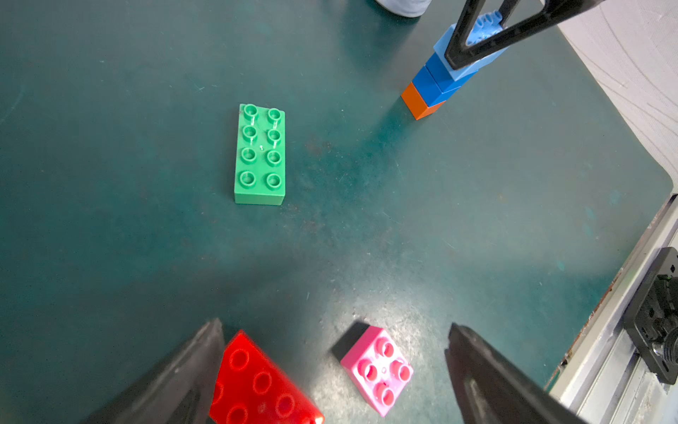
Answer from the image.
Putting the small pink brick @ x=375, y=364 and the long green brick @ x=260, y=158 in a lunchbox without changing their sideways order in the image, on which side does the long green brick @ x=260, y=158 end up: right or left?
Answer: left
Suppose this photo were printed on window glass so it reads correctly from indoors. Seen from outdoors, is the small pink brick @ x=375, y=364 to the left or right of the long green brick @ x=260, y=158?
Answer: left
